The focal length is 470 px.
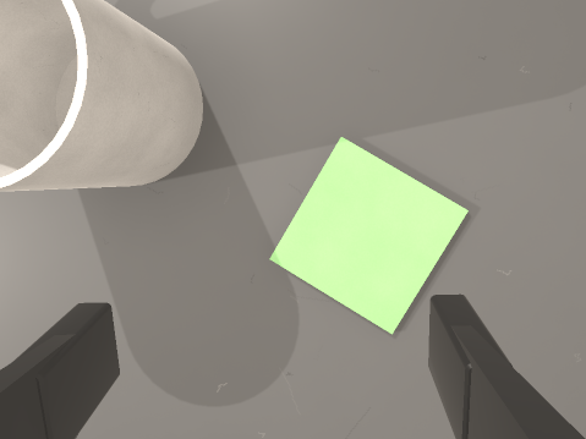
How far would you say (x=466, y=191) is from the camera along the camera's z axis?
21.5 centimetres

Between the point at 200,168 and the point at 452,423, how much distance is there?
6.88 inches

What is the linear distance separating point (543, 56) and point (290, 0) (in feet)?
0.393

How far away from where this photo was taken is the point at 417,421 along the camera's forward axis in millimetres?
228

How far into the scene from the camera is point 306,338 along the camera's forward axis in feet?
0.767

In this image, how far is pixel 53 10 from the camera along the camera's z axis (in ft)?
0.642

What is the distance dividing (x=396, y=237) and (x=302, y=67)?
0.302 ft

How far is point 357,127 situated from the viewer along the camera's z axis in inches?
8.68

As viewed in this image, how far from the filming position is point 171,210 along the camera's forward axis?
240mm

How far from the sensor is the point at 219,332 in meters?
0.241

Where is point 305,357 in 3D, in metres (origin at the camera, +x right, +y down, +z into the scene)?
(0.006, 0.067, 0.235)

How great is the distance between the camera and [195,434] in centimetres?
24.8

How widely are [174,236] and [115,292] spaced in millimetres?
43

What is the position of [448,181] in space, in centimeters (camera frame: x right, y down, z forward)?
(7.2, -1.8, 21.6)
